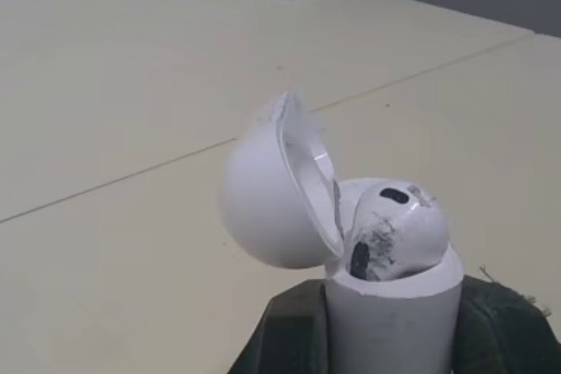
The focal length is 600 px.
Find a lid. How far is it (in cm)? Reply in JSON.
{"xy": [278, 196], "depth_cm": 7.7}
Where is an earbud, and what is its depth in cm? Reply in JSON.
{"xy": [395, 240], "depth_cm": 8.1}
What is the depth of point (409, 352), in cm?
8.1
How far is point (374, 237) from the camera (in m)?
0.081
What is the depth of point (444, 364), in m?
0.085
